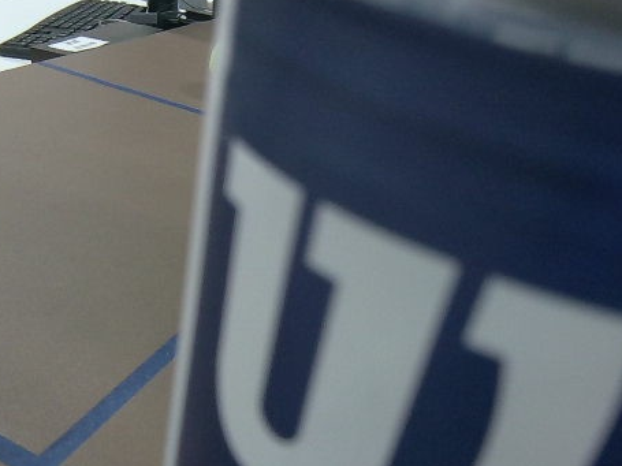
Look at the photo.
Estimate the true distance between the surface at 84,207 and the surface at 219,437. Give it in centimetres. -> 34.3
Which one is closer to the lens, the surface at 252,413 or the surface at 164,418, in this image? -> surface at 252,413
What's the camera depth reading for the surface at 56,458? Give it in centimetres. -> 25.2
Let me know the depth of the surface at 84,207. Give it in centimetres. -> 43.2
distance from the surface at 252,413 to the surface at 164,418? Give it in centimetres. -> 17.6
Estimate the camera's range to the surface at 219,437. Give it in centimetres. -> 12.4
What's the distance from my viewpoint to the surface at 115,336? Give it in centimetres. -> 32.1
